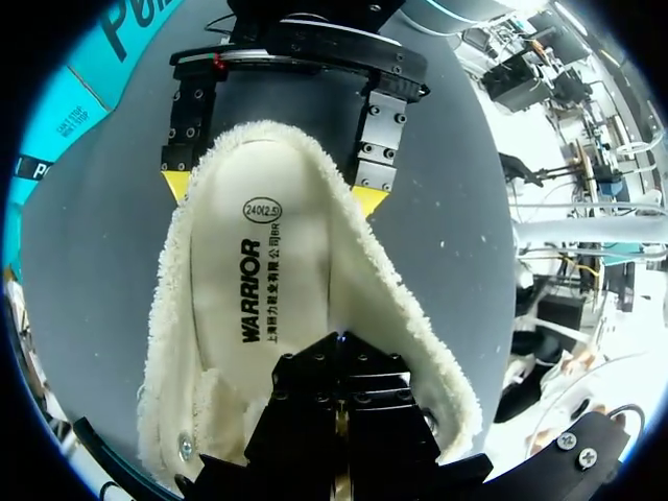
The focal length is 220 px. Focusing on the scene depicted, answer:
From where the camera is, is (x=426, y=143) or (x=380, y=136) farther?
(x=426, y=143)

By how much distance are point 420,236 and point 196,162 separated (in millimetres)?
146

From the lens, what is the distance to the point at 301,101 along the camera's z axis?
0.126 metres

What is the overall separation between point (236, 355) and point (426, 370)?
0.286ft

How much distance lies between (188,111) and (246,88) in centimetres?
7.1

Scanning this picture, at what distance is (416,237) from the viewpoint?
15.0cm

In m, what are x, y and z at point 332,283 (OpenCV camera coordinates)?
(-0.003, 0.013, 0.106)

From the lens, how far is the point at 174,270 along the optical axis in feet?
0.232

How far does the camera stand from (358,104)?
0.138 m

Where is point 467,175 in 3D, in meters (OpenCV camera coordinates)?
(0.116, -0.072, 0.166)

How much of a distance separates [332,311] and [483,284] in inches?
5.97

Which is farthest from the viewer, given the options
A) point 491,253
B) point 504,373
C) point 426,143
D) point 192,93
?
point 504,373

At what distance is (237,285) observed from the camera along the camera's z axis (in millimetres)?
94

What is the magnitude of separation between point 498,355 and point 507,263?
0.358 ft

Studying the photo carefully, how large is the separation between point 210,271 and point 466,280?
18.3 centimetres

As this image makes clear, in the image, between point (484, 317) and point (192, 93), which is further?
point (484, 317)

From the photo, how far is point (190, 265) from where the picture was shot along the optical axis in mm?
83

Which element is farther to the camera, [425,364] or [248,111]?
[248,111]

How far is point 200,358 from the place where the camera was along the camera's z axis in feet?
0.285

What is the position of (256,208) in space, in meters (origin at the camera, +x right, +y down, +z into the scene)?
(-0.037, -0.021, 0.092)

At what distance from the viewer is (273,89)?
0.394ft

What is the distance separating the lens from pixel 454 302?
0.162 metres

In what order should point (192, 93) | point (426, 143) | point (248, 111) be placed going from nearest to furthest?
point (192, 93)
point (248, 111)
point (426, 143)
